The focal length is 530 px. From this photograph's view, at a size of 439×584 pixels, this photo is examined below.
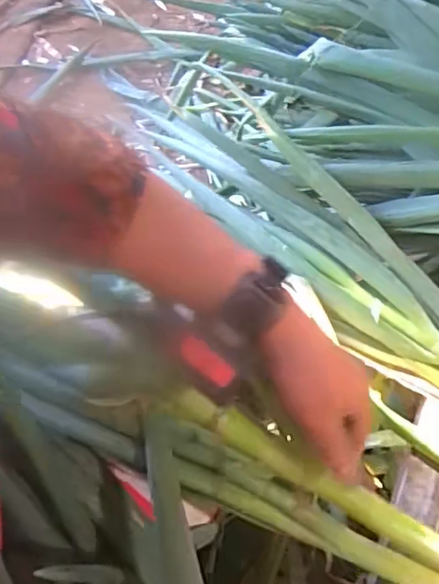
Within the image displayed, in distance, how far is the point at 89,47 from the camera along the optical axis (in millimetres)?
1194

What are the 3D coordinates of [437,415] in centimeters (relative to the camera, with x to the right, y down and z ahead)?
(20.8, 11.2, 52.7)

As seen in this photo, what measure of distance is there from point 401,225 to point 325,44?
20.4 cm

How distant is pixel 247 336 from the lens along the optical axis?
1.209 ft

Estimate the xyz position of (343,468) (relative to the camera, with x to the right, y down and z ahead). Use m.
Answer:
(0.089, 0.122, 0.404)

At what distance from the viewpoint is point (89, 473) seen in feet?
1.462

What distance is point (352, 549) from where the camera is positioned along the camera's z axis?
1.466 feet

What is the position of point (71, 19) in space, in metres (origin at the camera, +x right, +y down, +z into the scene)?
(-0.356, -0.655, 1.199)

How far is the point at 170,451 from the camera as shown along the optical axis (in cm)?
43.0

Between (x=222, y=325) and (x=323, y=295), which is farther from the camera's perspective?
(x=323, y=295)

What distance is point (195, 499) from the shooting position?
21.81 inches

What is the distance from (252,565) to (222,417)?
0.286 meters

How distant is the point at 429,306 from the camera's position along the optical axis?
0.532 meters

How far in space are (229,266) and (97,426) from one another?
0.164 m

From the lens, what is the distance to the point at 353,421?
16.12 inches

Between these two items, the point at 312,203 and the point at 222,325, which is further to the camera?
the point at 312,203

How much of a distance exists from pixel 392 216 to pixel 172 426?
0.964ft

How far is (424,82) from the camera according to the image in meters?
0.496

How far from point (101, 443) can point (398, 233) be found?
13.50 inches

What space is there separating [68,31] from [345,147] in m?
0.937
